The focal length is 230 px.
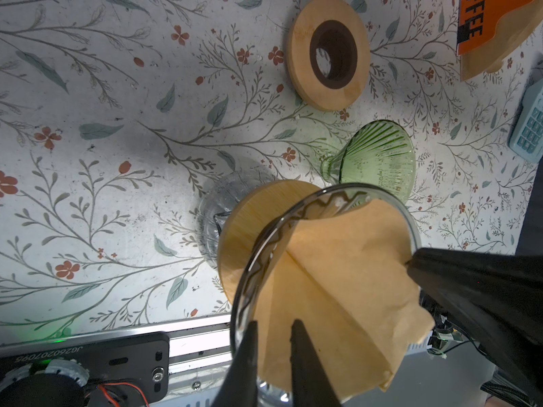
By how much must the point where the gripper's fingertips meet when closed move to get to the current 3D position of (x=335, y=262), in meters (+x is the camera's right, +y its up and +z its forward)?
(0.041, 0.015, 0.054)

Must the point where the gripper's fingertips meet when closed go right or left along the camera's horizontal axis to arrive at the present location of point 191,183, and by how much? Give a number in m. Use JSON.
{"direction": "left", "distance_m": 0.080}

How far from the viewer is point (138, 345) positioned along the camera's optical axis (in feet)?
0.755

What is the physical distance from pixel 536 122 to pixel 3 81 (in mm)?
745

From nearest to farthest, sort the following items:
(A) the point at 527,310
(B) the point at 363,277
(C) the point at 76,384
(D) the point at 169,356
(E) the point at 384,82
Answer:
(A) the point at 527,310, (B) the point at 363,277, (C) the point at 76,384, (D) the point at 169,356, (E) the point at 384,82

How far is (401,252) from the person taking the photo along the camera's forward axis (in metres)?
0.123

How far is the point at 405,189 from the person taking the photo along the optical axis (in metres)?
0.241

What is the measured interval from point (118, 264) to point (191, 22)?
21.9cm

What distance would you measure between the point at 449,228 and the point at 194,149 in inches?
17.75

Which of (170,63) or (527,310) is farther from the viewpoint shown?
(170,63)

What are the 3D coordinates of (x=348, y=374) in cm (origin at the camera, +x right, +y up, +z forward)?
(4.2, -8.7, 12.3)

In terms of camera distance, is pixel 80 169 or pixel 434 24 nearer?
pixel 80 169

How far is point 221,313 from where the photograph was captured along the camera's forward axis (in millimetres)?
267

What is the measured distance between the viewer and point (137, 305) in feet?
0.753

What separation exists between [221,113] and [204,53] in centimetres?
5.1

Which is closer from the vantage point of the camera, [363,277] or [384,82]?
[363,277]

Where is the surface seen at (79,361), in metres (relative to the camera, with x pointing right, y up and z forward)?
(-0.178, -0.136, 0.213)

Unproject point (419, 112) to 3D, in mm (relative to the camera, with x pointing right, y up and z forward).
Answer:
(218, 126, 334)

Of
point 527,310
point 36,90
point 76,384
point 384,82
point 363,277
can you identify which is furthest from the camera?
point 384,82

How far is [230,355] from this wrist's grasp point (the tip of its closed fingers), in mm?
228

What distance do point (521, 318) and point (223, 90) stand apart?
24.6cm

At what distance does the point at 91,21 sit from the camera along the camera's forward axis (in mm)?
180

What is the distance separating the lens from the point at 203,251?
0.246 m

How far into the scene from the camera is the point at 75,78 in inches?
7.17

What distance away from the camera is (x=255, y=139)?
9.72 inches

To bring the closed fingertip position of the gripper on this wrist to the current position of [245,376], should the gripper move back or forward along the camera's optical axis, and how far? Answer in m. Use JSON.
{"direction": "back", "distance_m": 0.028}

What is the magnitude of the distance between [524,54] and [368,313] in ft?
1.900
